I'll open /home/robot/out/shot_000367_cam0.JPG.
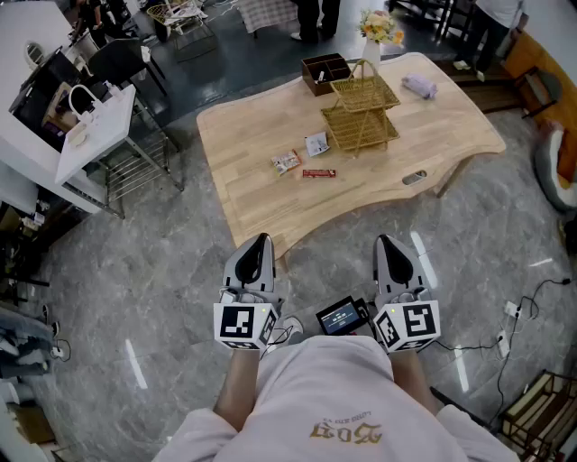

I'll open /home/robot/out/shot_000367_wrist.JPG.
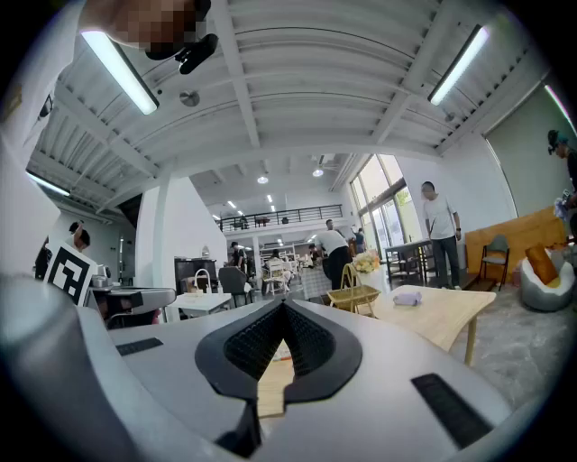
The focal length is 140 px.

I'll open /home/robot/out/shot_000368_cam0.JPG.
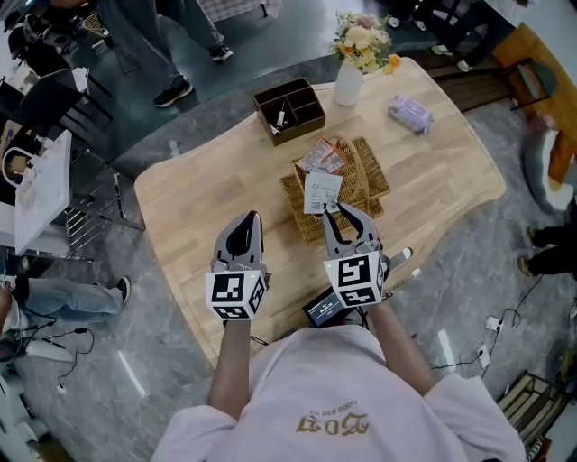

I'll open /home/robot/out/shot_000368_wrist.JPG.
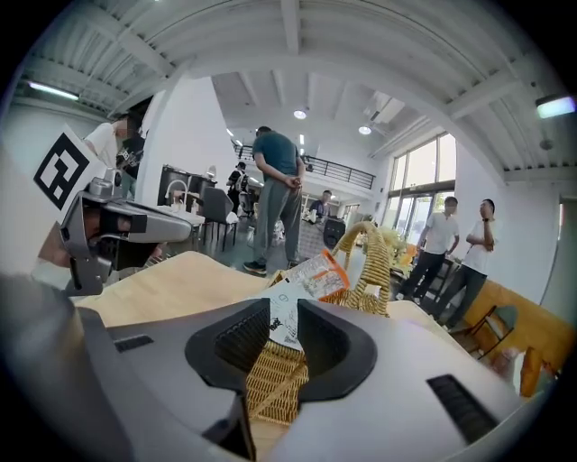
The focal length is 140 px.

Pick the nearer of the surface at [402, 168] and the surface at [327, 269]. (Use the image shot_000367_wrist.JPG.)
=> surface at [327, 269]
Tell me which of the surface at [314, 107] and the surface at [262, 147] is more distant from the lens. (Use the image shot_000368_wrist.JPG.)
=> surface at [314, 107]
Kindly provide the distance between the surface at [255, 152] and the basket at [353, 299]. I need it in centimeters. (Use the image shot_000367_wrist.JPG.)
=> 197
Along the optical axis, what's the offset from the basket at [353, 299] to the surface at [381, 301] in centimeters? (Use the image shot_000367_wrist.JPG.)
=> 34
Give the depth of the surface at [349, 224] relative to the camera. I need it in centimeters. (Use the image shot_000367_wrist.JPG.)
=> 532
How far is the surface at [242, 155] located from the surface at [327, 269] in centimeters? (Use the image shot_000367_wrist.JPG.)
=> 208
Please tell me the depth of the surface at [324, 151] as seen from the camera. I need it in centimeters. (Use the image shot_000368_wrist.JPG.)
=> 534
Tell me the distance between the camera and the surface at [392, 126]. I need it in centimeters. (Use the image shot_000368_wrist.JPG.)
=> 344
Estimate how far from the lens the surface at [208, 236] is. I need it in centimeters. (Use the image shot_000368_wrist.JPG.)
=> 207
